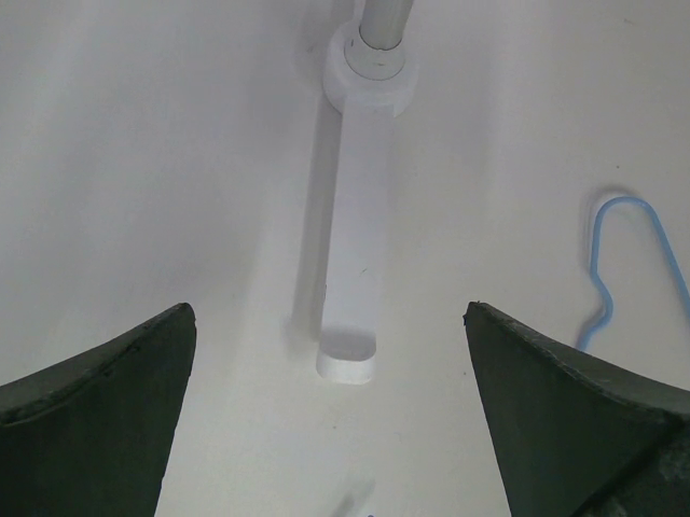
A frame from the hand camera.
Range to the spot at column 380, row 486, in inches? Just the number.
9.2
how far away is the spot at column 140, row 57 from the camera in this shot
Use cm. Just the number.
29.5
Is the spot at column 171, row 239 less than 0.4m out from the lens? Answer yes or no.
yes
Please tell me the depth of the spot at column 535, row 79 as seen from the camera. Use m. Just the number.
0.306
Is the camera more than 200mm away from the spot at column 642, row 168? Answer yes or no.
yes
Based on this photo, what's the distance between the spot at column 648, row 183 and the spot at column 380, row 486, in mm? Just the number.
241
